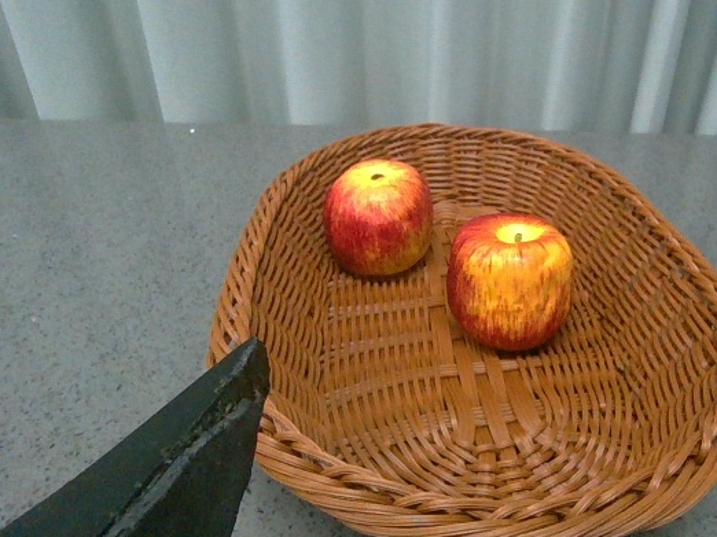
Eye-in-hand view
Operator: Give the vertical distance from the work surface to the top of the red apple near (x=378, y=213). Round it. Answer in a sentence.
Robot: Measured up from the work surface, the highest point of the red apple near (x=378, y=213) is at 0.08 meters.
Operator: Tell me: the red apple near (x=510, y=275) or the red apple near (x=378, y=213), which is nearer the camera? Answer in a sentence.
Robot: Of the red apple near (x=510, y=275) and the red apple near (x=378, y=213), nearest the camera position is the red apple near (x=510, y=275).
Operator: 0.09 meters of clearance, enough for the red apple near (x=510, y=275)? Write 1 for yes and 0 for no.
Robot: 1
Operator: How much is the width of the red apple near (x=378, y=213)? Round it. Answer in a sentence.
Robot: The red apple near (x=378, y=213) measures 0.07 meters across.
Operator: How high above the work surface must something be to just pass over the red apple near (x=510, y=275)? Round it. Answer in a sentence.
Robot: The top of the red apple near (x=510, y=275) is 0.07 meters above the work surface.
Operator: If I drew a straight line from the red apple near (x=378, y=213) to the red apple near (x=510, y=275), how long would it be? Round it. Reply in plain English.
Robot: Straight-line distance, the red apple near (x=378, y=213) to the red apple near (x=510, y=275): 0.10 meters.
